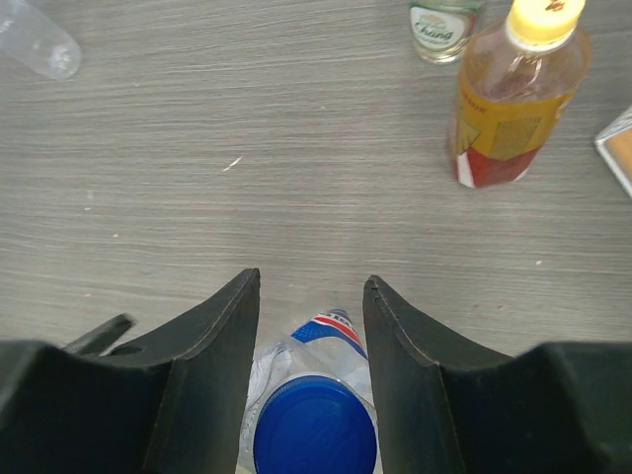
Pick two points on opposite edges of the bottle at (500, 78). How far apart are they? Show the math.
True span ≈ 6.6 cm
Opposite edges: (464, 58), (561, 114)
Apparent span = √((561 - 464)² + (114 - 58)²) = 112 px
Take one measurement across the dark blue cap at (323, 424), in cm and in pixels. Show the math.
True span ≈ 3.0 cm
Opposite edges: (258, 424), (372, 424)
Apparent span = 372 - 258 = 114 px
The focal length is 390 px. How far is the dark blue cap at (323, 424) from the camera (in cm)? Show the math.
Distance = focal length × true span / apparent span = 390 × 3.0 / 114 = 10.3 cm
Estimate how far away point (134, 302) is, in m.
0.414
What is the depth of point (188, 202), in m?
0.420
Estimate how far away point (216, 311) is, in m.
0.102
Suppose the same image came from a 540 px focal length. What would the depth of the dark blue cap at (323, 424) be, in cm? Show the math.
Distance = focal length × true span / apparent span = 540 × 3.0 / 114 = 14.2 cm
